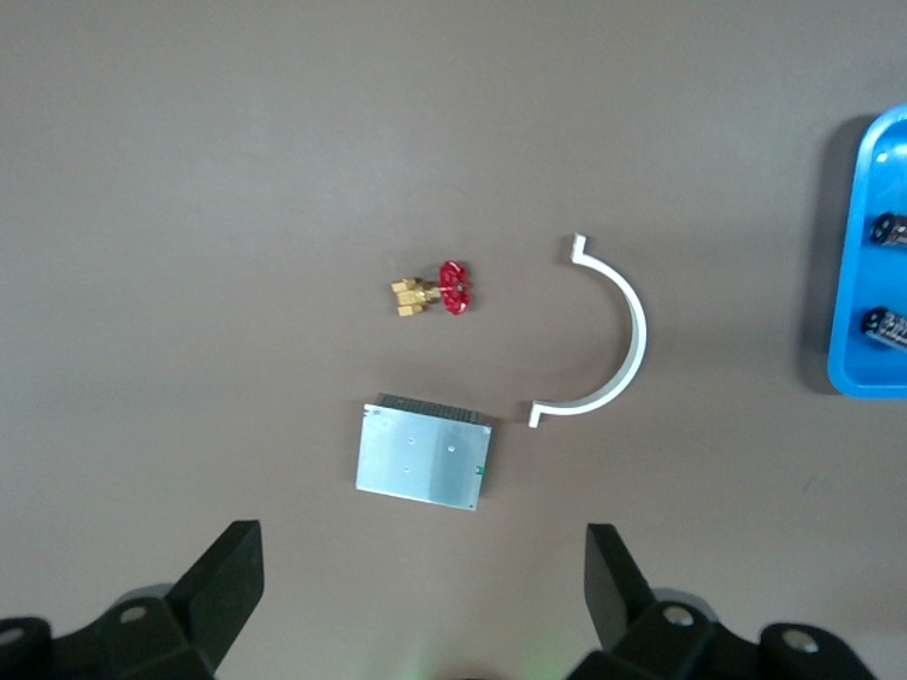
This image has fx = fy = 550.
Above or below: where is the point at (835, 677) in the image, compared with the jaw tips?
below
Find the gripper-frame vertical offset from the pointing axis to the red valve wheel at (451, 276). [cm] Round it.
10 centimetres up
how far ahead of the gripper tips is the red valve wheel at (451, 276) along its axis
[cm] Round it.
36 centimetres
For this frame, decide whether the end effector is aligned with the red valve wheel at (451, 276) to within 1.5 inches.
no
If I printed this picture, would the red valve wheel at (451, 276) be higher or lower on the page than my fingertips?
higher
